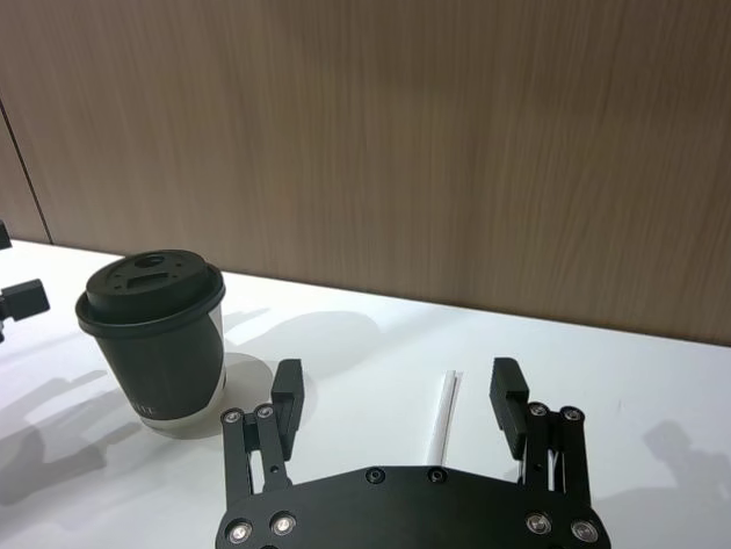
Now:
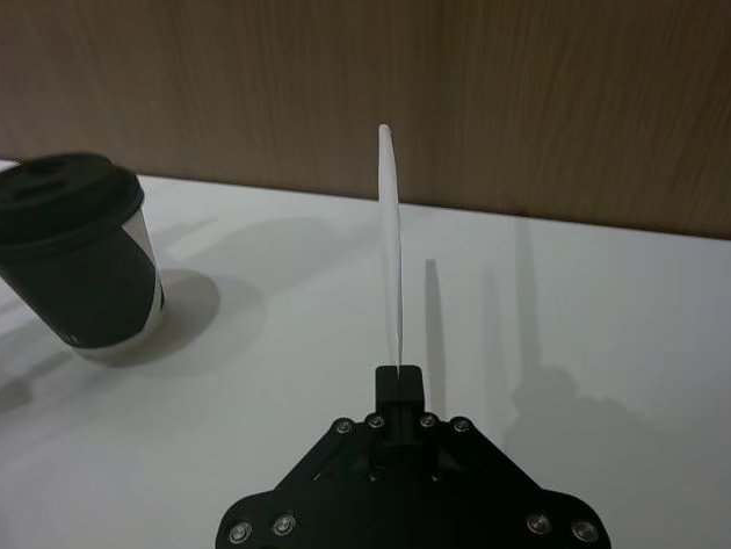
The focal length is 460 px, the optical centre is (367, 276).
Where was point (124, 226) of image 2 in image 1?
[210, 314]
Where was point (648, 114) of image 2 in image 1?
[653, 236]
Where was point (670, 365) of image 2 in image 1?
[692, 461]
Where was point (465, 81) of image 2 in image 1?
[495, 203]
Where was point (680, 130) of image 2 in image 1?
[683, 250]
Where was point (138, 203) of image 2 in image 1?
[221, 295]
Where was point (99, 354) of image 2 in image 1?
[166, 426]
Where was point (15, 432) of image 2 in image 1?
[91, 493]
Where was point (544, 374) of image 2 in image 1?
hidden
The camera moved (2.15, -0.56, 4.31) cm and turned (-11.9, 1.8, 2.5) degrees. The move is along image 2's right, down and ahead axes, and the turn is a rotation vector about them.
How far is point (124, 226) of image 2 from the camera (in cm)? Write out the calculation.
In image 1: (210, 314)
Lens distortion: small
Without the rotation = (210, 314) rotated by (11.9, -1.8, -2.5) degrees = (193, 225)
Disparity in x = 193 - 124 = 69 px
Pixels from centre = 193 - 367 = -174 px
Depth = (focal length * move right - pixels from centre * move ahead) / disparity = (460 * 2.15 - (-174) * 4.31) / 69 = (989 - (-749.94)) / 69 = 1738.94 / 69 = 25.2 cm
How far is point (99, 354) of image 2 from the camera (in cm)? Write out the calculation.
In image 1: (166, 426)
Lens distortion: small
Without the rotation = (166, 426) rotated by (11.9, -1.8, -2.5) degrees = (163, 335)
Disparity in x = 163 - 99 = 64 px
Pixels from centre = 163 - 367 = -204 px
Depth = (focal length * move right - pixels from centre * move ahead) / disparity = (460 * 2.15 - (-204) * 4.31) / 64 = (989 - (-879.24)) / 64 = 1868.24 / 64 = 29.2 cm
